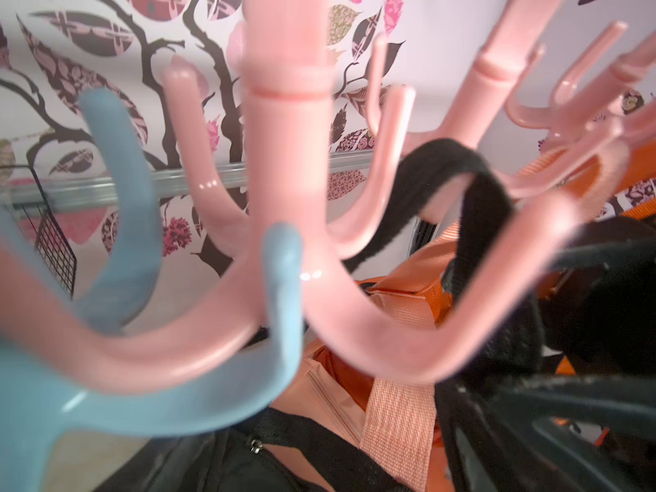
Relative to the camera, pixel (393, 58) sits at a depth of 0.508 meters.
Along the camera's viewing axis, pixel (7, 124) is 0.302 meters out.
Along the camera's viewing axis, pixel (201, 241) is 0.524 meters out.
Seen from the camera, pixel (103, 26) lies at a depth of 0.295 meters.
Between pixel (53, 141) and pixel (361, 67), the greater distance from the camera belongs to pixel (361, 67).
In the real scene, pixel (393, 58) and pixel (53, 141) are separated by 0.534 meters, point to point.
